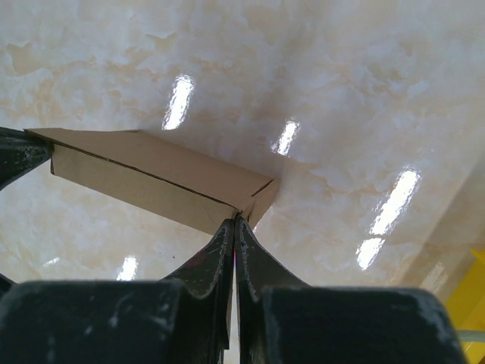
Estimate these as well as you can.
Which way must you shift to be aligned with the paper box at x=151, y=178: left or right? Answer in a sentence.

For the paper box at x=151, y=178, it's left.

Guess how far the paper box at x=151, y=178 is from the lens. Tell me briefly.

Estimated at 161 millimeters.

